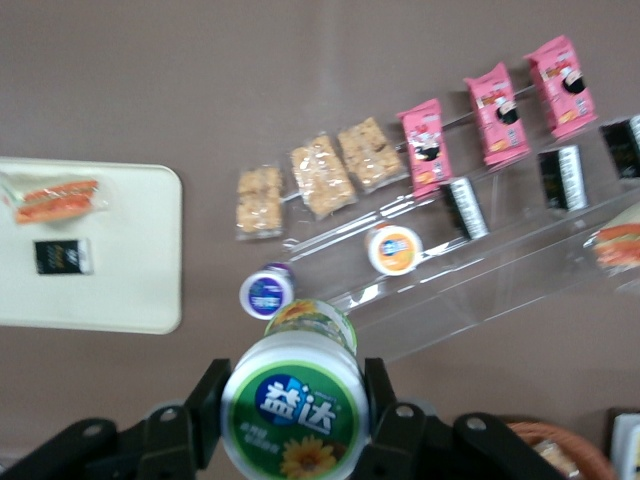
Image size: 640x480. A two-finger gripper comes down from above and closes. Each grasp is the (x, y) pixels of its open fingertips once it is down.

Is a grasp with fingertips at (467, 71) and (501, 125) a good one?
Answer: No

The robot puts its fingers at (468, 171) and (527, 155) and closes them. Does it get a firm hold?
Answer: No

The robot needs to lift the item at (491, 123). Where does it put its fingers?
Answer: [[461, 126], [518, 109]]

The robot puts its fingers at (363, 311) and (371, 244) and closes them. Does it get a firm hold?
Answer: No

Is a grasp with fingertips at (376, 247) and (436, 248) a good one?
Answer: No

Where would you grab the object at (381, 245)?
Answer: [[369, 272], [411, 223]]

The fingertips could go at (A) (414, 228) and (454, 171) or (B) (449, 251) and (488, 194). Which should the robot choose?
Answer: B

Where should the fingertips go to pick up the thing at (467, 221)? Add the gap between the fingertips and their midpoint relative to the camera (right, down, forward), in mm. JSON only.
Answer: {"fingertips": [[430, 206], [488, 206]], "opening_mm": 72, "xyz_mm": [166, -42, 474]}

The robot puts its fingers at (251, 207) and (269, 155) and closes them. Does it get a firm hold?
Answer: No

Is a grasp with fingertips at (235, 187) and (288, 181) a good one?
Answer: Yes

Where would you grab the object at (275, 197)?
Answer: [[233, 202], [289, 198]]

